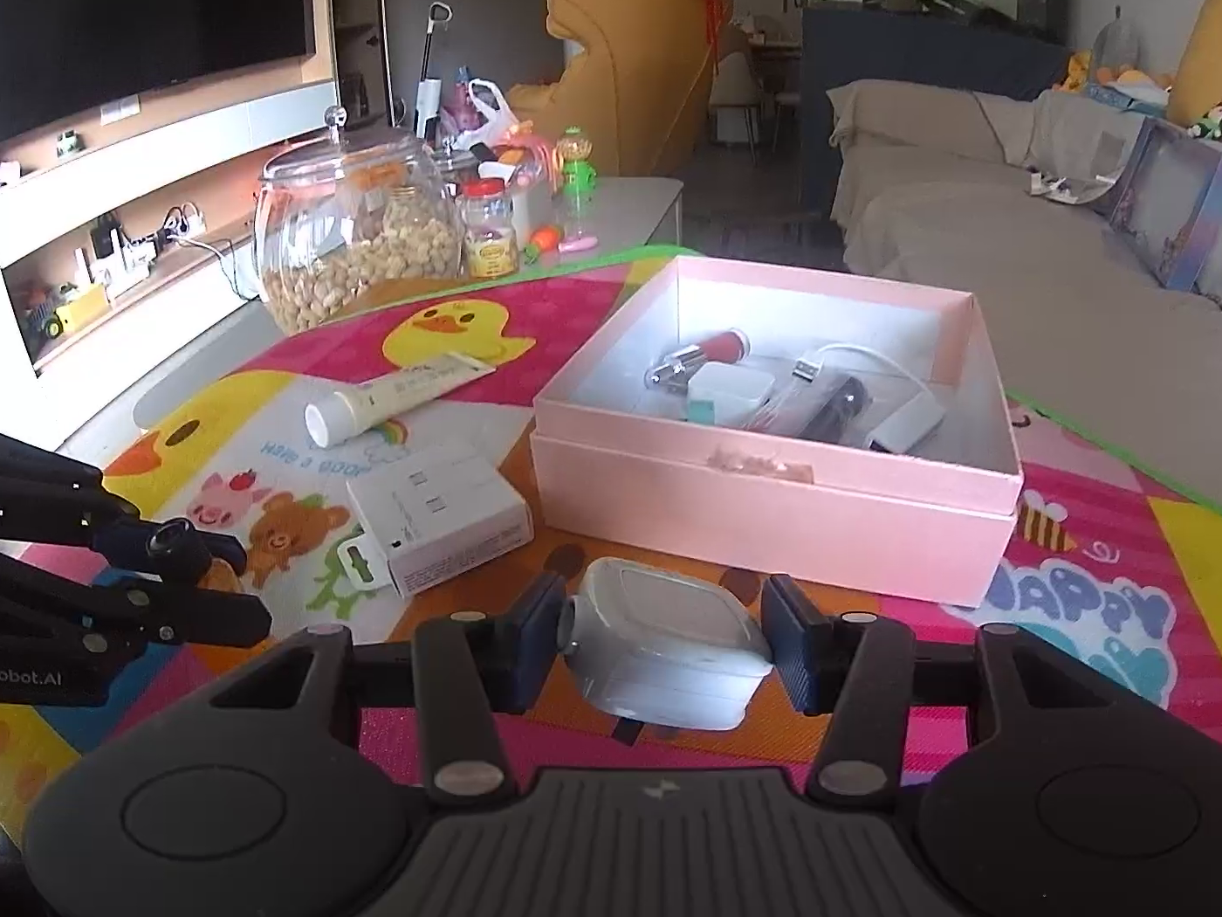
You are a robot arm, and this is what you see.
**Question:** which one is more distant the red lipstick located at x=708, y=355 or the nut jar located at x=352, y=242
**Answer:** nut jar

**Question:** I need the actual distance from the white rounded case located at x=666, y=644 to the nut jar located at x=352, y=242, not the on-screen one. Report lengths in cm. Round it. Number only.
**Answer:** 73

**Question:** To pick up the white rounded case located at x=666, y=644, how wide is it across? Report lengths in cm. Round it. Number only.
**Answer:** 4

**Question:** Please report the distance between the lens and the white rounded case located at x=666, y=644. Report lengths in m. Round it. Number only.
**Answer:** 0.12

